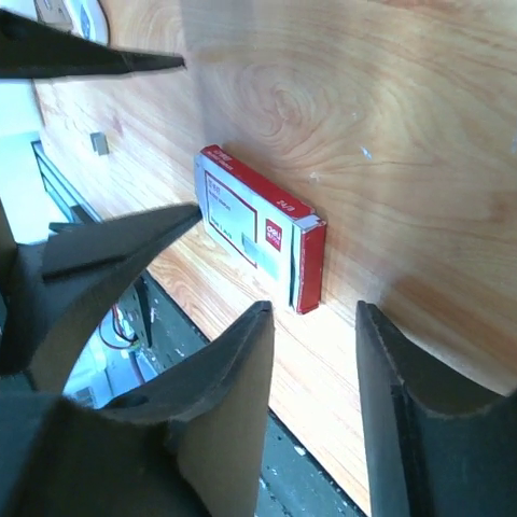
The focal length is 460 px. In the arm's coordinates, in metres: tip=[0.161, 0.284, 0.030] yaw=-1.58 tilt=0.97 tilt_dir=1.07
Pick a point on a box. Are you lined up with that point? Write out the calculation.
Box: pixel (264, 225)
Going straight down, the gripper lands at: (346, 290)
Error right in the image ≈ -0.032 m
Error up in the image ≈ 0.017 m
Image right, in the arm's axes = (cos(yaw), sin(yaw)) = (cos(-1.58), sin(-1.58)) = (-0.009, -1.000)
Image up, in the arm's axes = (-sin(yaw), cos(yaw)) = (1.000, -0.009)
Move = error right × image right + error up × image up = -0.032 × (-0.009, -1.000) + 0.017 × (1.000, -0.009) = (0.017, 0.032) m
Target = tip + move = (0.161, 0.284) + (0.017, 0.032) = (0.178, 0.316) m
Length of the move = √(0.017² + 0.032²) = 0.036 m
Lined up (within 0.02 m)? 0.036 ≥ 0.02, so no
